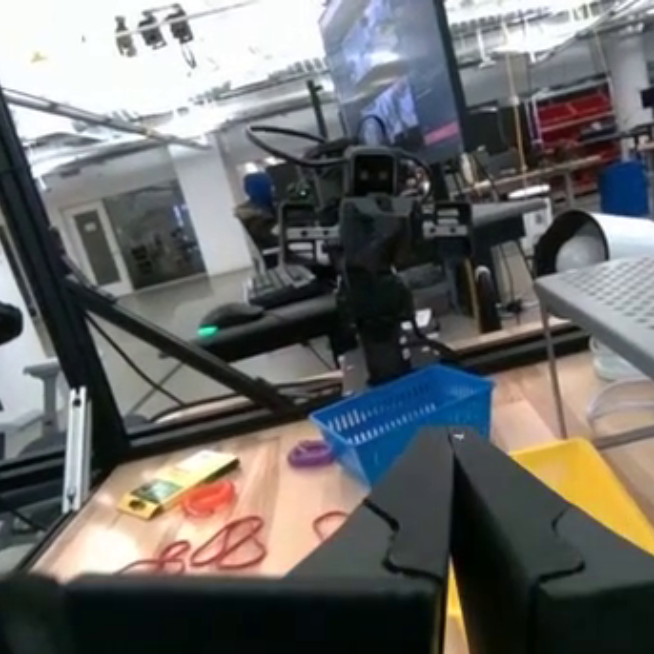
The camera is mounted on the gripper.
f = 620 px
Would panning the wrist camera slightly left bring the yellow bin at (567,464) nearer the image centre?
No
Suppose the lens faces south horizontally: is the yellow bin at (567,464) more to the west or east of the image centre?
West
